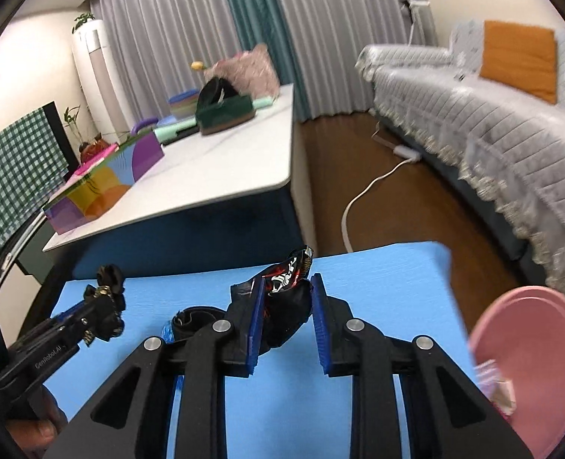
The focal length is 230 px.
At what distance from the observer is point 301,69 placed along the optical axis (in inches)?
60.85

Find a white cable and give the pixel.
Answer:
(344, 218)

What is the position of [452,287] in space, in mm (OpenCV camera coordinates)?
(435, 152, 460)

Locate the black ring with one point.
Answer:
(193,318)

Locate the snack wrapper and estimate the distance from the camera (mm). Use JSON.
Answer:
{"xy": [287, 292], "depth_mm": 117}

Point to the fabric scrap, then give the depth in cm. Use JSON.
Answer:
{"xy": [107, 277], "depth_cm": 16.4}

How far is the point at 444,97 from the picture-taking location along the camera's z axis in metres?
0.52

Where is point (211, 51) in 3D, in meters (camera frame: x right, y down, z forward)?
(-0.611, -1.491, 1.447)

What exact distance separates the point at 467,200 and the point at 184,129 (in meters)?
0.91

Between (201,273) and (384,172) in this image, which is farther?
(384,172)

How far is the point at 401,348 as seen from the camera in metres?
0.07

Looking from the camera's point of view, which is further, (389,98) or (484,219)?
(389,98)

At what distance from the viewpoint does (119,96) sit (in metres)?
1.34

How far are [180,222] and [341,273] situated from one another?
7.07 inches

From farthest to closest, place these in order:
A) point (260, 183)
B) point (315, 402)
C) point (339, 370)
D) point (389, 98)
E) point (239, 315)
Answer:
1. point (389, 98)
2. point (260, 183)
3. point (315, 402)
4. point (239, 315)
5. point (339, 370)

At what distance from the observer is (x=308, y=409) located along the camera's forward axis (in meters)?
0.14

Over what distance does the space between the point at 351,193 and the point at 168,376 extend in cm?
89.6

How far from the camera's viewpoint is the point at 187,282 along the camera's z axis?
27.5cm

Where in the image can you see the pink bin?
[531,356]

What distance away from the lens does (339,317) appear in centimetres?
8.2

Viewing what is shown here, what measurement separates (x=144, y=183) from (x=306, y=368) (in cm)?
36.0

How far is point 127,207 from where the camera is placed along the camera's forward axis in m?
0.28
